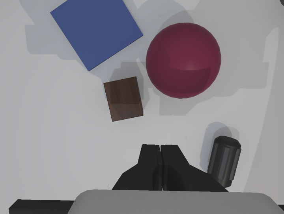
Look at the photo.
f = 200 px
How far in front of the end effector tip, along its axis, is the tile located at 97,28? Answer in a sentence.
The axial distance from the jaws to the tile located at 97,28 is 6 cm.

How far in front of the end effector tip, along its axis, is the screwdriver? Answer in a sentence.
The axial distance from the jaws to the screwdriver is 4 cm.

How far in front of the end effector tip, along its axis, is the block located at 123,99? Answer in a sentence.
The axial distance from the jaws to the block located at 123,99 is 4 cm.

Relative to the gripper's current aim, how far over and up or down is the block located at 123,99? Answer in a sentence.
The in-plane displacement between the gripper axis and the block located at 123,99 amounts to 3 cm left and 3 cm up.

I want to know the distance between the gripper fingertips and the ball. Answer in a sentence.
The Euclidean distance from the gripper fingertips to the ball is 7 cm.

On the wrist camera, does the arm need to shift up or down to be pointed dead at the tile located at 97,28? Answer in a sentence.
To point straight at the tile located at 97,28, the robot's hand shifts in its camera picture up.

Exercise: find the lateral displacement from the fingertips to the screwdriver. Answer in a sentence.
The horizontal offset in the image from the tool tip to the screwdriver is 6 cm right.

